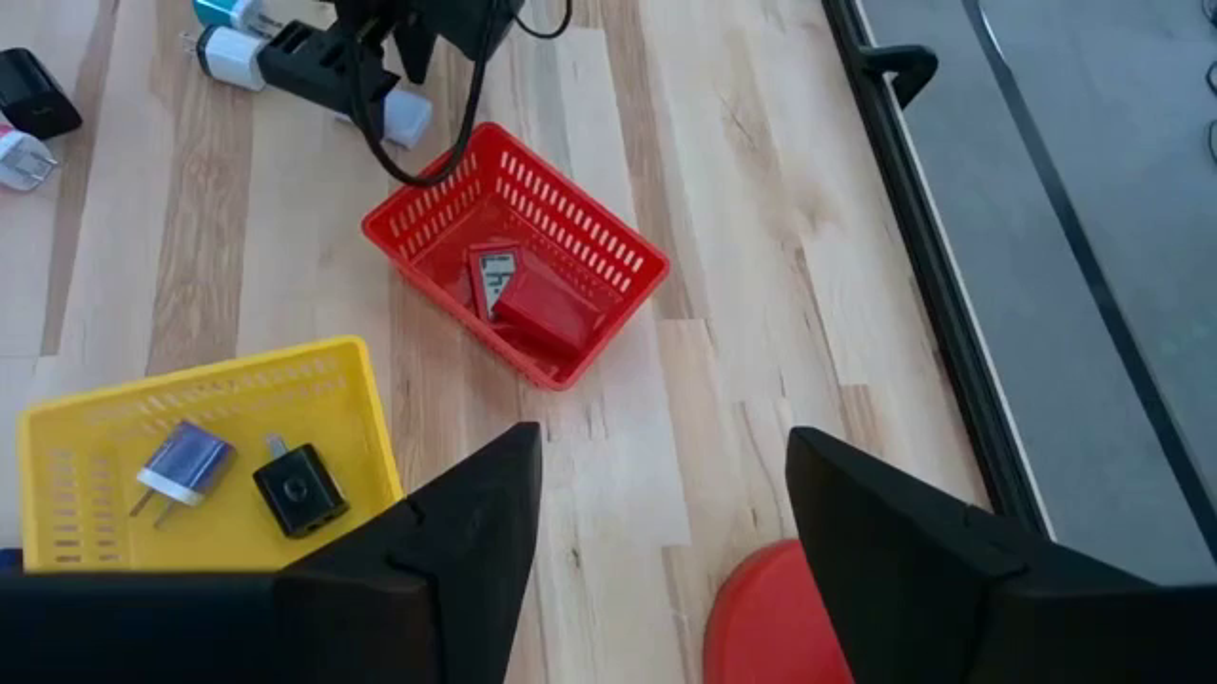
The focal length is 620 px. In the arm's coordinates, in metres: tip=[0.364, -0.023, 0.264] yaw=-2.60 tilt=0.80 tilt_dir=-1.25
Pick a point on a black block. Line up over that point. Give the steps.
Black block: pixel (301, 487)
Where the gripper would land: (522, 566)
Gap right in the picture ≈ -0.122 m
Gap up in the picture ≈ 0.035 m
Picture right, in the arm's axes = (cos(yaw), sin(yaw)) = (cos(-2.60), sin(-2.60)) = (-0.857, -0.516)
Picture up, in the arm's axes = (-sin(yaw), cos(yaw)) = (0.516, -0.857)
Move = gap right × picture right + gap up × picture up = -0.122 × (-0.857, -0.516) + 0.035 × (0.516, -0.857) = (0.123, 0.033) m
New position = tip + move = (0.364, -0.023) + (0.123, 0.033) = (0.487, 0.010) m
Distance to move = √(0.123² + 0.033²) = 0.127 m
Lined up to begin with (within 0.02 m)? 0.127 ≥ 0.02, so no
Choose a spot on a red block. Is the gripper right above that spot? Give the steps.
Red block: pixel (546, 314)
Where the gripper would land: (522, 566)
Gap right in the picture ≈ 0.003 m
Gap up in the picture ≈ 0.146 m
Picture right, in the arm's axes = (cos(yaw), sin(yaw)) = (cos(-2.60), sin(-2.60)) = (-0.857, -0.516)
Picture up, in the arm's axes = (-sin(yaw), cos(yaw)) = (0.516, -0.857)
Move = gap right × picture right + gap up × picture up = 0.003 × (-0.857, -0.516) + 0.146 × (0.516, -0.857) = (0.073, -0.127) m
New position = tip + move = (0.364, -0.023) + (0.073, -0.127) = (0.437, -0.150) m
Distance to move = √(0.073² + (-0.127)²) = 0.146 m
Lined up (within 0.02 m)? 0.146 ≥ 0.02, so no
